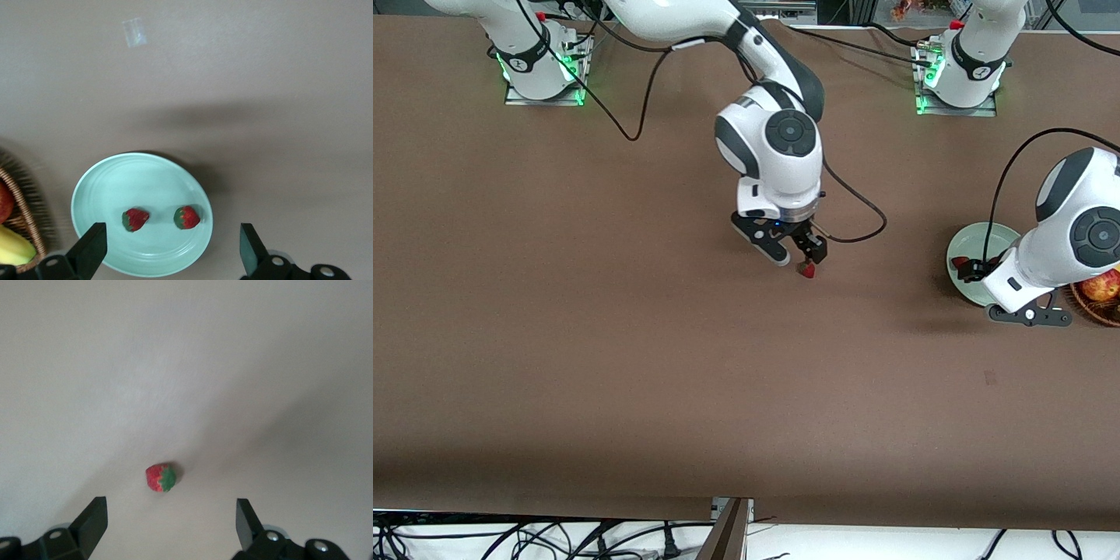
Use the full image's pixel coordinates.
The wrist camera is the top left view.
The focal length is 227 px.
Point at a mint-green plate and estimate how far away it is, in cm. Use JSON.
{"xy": [116, 174], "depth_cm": 31.6}
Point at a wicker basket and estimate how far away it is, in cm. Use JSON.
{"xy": [23, 205], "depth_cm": 30.6}
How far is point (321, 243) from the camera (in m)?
0.325
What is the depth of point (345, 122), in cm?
27.4
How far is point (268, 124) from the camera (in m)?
0.283
